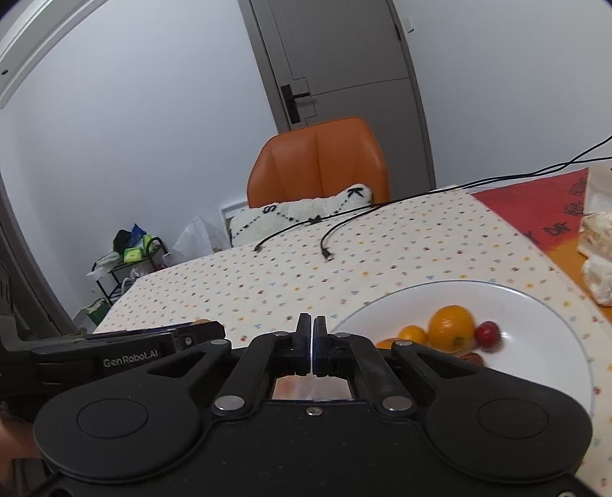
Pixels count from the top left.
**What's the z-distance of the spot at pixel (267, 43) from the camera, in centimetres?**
128.7 centimetres

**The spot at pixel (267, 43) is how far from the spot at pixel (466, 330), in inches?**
67.3 inches

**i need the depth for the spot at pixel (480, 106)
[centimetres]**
93.2 centimetres

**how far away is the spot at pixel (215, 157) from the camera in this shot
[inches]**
62.7 inches

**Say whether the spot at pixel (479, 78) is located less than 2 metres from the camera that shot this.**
yes

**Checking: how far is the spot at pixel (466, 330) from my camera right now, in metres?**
0.188 metres

